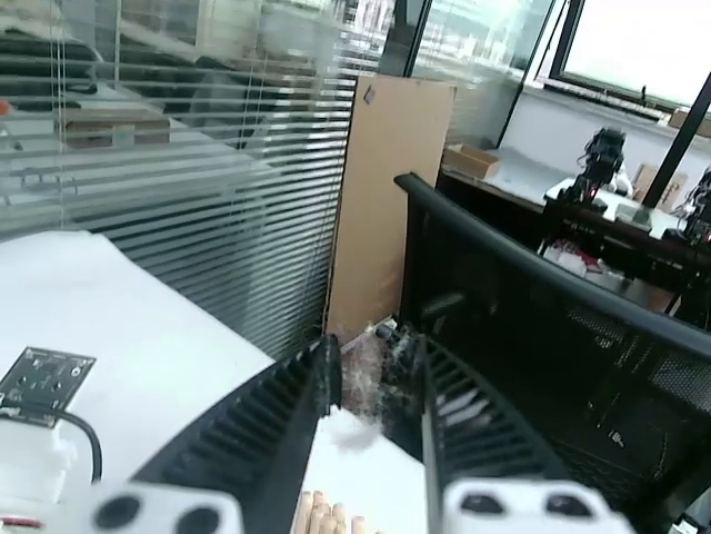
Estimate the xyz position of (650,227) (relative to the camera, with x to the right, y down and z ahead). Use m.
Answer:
(0.615, -0.086, 1.089)

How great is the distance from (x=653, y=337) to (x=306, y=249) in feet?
2.763

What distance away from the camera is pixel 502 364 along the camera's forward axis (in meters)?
0.612

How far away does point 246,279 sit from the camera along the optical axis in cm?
104.7

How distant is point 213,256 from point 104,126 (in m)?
0.318

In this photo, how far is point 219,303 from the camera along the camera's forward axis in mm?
1009

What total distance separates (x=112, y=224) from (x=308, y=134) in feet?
1.422

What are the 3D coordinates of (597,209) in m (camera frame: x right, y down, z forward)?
(0.506, -0.127, 1.103)

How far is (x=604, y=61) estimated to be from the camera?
76.35 inches

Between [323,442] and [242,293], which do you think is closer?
[323,442]

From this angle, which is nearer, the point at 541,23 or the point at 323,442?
the point at 323,442

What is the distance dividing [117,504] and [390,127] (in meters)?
1.081

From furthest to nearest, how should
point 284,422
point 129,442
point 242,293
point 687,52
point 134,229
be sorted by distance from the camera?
point 687,52
point 242,293
point 134,229
point 129,442
point 284,422

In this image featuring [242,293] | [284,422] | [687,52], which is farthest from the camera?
[687,52]

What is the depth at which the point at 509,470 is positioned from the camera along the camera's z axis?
0.084 meters

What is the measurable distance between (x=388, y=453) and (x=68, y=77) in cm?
59.4

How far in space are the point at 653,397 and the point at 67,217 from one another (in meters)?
0.749

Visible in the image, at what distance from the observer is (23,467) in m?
0.230

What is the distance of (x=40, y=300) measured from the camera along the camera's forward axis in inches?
20.68

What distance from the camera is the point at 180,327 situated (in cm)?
54.9

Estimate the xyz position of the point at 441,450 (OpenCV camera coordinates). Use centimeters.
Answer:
(1.3, 3.3, 9.0)

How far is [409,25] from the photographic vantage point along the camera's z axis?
116.9cm

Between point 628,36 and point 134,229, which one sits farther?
point 628,36
